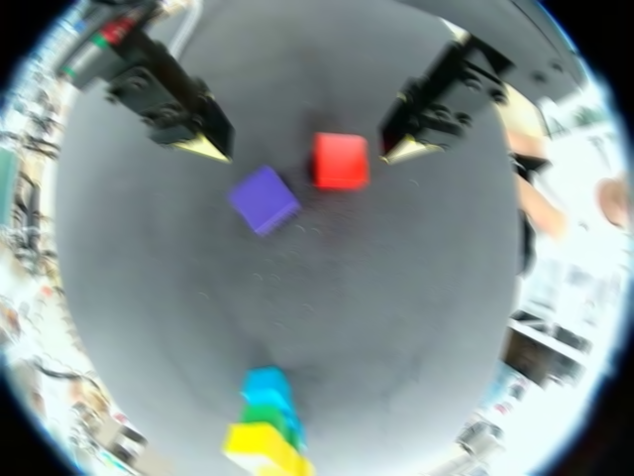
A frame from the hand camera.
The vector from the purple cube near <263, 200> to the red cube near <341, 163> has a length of 2 in.
